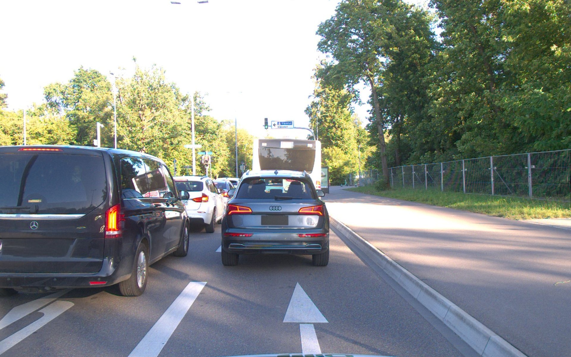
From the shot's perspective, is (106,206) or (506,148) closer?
(106,206)

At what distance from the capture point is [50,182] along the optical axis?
5.30 meters

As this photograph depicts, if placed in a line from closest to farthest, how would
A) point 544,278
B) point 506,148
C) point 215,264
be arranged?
point 544,278 < point 215,264 < point 506,148

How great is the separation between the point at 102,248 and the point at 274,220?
294 cm

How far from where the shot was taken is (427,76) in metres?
35.6

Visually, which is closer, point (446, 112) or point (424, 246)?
point (424, 246)

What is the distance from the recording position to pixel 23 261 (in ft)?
17.4

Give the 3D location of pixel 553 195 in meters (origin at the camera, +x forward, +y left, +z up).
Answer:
(20.48, -11.25, -0.80)

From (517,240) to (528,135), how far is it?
51.2ft

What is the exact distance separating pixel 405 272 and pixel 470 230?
521cm

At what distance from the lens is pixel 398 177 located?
4557 centimetres

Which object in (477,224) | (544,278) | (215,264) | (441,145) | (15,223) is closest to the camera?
(15,223)

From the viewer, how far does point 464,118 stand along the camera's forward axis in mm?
34245

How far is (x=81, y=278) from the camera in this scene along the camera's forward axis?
5.29 metres

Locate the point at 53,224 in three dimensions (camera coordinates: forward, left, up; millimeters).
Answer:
(5285, 2602, -509)

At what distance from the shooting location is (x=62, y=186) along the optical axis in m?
5.28

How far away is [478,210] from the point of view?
56.8ft

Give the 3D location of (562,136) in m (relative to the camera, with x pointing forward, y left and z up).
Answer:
(19.57, -11.12, 1.50)

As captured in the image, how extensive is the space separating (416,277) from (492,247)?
3.04 m

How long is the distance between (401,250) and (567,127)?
13930 millimetres

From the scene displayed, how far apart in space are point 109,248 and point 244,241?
2.59 metres

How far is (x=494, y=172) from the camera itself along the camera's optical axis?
2492cm
